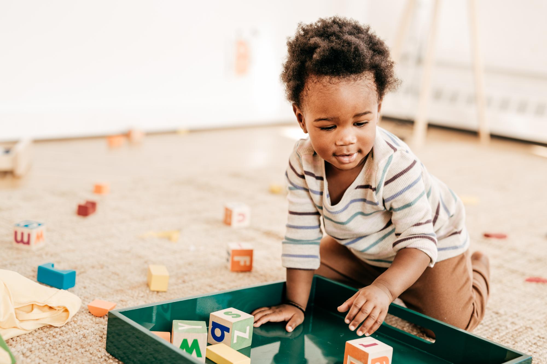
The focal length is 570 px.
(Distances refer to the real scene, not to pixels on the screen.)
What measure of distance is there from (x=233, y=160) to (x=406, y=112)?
1701 millimetres

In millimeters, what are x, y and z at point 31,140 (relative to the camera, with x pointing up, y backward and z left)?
(155, -2109, 894)

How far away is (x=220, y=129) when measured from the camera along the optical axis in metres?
2.98

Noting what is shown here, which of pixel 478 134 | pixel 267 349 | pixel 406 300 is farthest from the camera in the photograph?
pixel 478 134

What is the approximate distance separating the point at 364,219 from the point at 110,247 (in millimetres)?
569

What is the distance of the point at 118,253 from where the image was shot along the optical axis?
117cm

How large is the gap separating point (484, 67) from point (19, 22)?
7.63 ft

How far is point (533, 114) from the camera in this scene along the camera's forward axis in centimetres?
297

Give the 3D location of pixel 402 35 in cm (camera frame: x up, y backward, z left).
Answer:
(72, -279, -63)

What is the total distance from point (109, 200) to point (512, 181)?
150 cm

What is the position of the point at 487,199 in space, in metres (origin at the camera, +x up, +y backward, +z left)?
(-0.06, -1.88, -0.70)

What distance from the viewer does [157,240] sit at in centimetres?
128

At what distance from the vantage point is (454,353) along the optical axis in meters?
0.82

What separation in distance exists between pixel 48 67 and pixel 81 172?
0.70 meters

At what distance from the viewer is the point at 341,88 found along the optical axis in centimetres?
78

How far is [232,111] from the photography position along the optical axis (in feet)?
10.1

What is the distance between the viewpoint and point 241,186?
1826mm

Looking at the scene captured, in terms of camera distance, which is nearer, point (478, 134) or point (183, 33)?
point (183, 33)

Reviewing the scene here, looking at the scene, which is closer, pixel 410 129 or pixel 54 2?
pixel 54 2

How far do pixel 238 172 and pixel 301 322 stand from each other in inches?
45.3

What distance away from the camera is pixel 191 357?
637 mm

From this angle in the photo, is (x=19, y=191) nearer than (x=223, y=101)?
Yes

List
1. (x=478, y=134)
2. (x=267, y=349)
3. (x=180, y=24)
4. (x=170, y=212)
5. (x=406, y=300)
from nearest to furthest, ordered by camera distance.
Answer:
(x=267, y=349)
(x=406, y=300)
(x=170, y=212)
(x=180, y=24)
(x=478, y=134)
